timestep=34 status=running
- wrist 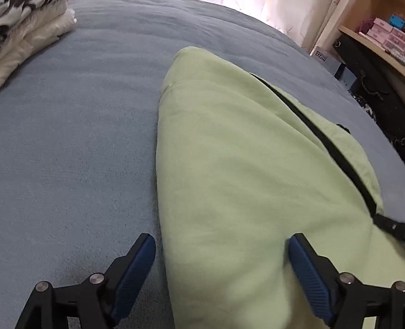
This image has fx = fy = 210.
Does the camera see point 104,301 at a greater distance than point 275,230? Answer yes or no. no
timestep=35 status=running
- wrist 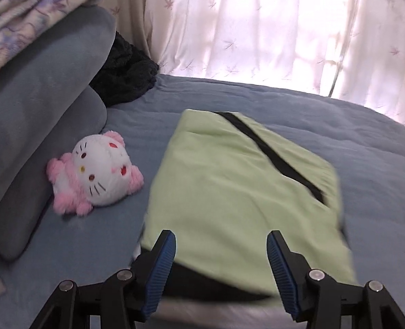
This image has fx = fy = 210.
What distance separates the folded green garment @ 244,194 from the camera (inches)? 10.9
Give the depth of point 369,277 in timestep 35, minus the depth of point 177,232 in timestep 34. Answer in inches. 8.0
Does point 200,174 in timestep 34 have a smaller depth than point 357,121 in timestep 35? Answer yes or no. yes
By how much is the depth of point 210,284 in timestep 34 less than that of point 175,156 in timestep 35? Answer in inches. 9.7
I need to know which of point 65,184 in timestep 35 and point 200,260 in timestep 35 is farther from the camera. point 65,184 in timestep 35
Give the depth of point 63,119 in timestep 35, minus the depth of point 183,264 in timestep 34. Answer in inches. 15.2
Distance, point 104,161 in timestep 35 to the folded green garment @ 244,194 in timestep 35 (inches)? 12.6
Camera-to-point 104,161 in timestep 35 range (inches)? 17.2
